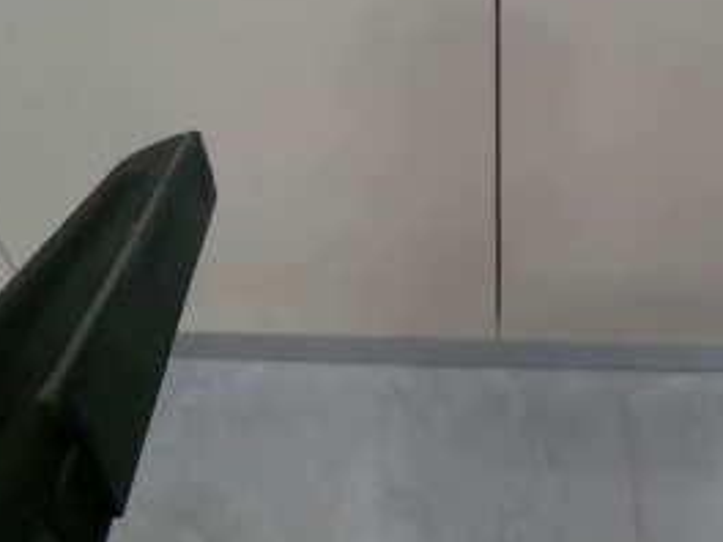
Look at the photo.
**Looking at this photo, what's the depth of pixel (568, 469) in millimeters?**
779mm

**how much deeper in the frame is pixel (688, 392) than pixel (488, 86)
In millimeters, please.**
251mm

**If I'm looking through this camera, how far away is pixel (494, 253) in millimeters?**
673mm

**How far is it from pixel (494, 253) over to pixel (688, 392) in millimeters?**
276mm

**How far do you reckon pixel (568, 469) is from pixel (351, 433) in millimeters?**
197mm

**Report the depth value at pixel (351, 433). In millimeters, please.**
829mm

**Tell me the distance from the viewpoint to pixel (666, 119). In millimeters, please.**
555mm

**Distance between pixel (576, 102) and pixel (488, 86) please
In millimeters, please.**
58mm

